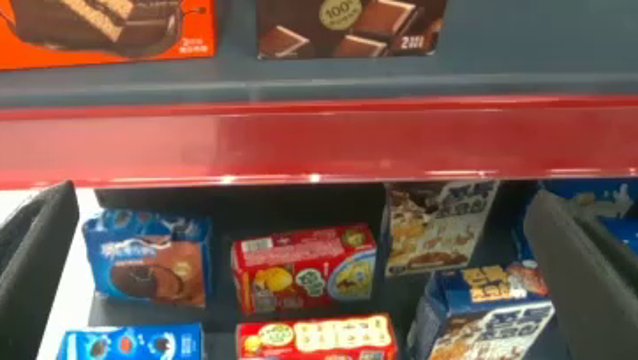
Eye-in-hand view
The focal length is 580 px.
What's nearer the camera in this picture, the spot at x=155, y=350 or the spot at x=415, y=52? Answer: The spot at x=415, y=52.
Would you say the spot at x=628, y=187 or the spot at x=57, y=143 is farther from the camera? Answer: The spot at x=628, y=187.
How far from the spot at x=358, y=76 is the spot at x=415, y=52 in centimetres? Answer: 3.3 cm.
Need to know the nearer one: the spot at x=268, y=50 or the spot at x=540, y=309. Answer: The spot at x=268, y=50.
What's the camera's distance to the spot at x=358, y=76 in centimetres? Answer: 28.0 cm.
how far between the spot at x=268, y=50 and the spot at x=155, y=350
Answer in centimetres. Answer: 33.8 cm.
